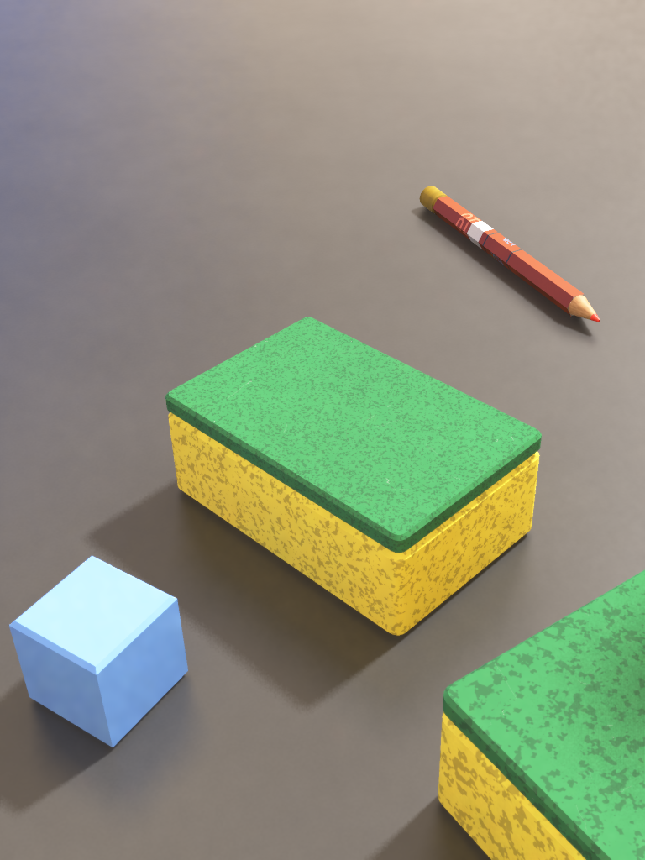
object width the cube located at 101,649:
4.2 centimeters
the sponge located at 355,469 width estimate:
6.8 centimeters
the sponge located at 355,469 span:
9.9 centimeters
